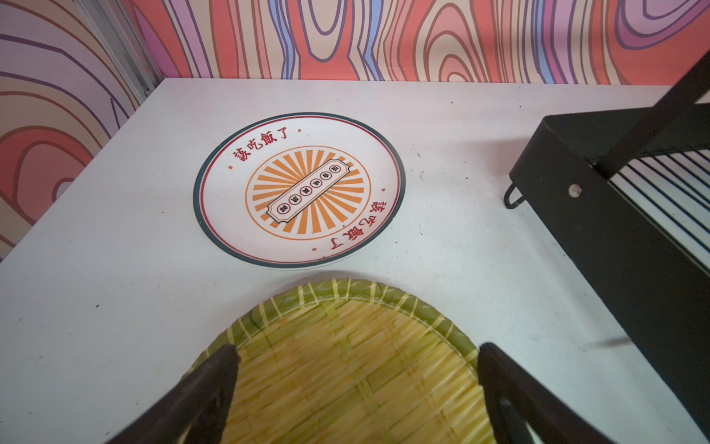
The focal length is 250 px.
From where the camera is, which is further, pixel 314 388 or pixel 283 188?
pixel 283 188

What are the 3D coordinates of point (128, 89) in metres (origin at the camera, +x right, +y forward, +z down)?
(-0.332, 0.359, -0.174)

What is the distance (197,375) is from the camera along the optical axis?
0.076 m

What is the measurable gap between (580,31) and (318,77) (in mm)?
399

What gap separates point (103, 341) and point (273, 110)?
0.258 meters

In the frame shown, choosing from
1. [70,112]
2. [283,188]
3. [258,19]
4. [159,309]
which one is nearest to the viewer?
[159,309]

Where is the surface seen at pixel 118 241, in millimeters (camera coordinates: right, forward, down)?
(-187, 195, 17)

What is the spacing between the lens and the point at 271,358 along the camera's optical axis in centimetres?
13.8

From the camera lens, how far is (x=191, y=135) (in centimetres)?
27.7

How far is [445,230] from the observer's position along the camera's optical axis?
21.1cm

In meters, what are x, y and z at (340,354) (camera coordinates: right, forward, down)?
(-0.010, 0.142, 0.073)

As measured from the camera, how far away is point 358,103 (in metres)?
0.330

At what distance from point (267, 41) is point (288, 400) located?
416 mm

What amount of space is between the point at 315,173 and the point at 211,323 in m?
0.141

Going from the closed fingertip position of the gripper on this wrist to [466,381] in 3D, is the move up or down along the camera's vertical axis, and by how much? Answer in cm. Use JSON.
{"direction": "down", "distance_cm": 2.9}

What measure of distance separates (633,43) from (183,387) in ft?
2.115

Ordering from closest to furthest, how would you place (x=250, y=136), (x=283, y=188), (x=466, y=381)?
(x=466, y=381)
(x=283, y=188)
(x=250, y=136)

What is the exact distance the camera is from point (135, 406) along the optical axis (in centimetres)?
13.5

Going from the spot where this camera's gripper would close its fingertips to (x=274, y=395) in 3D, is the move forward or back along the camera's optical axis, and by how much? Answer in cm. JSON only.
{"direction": "forward", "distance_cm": 3.6}

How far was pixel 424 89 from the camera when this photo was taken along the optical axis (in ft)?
1.171

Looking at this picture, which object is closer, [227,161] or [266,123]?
[227,161]

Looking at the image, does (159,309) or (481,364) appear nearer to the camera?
(481,364)

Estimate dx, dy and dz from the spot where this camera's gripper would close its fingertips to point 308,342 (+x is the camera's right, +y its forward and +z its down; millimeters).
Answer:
(-27, 49, 16)

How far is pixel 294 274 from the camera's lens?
0.594 ft

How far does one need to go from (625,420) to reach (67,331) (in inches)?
13.11

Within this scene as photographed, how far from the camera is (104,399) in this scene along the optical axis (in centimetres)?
13.6

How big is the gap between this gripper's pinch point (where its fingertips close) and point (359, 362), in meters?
0.052
